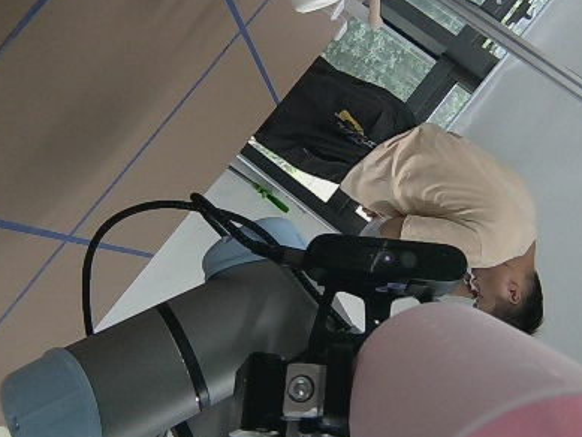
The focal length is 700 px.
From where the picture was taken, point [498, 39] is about 135.5 cm away.
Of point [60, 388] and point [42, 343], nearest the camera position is point [60, 388].
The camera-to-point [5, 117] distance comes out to 69.7 cm.
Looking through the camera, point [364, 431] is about 22.9 cm away.
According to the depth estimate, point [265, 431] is 32.1 cm from the camera.
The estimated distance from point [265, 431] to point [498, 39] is 120.7 cm.
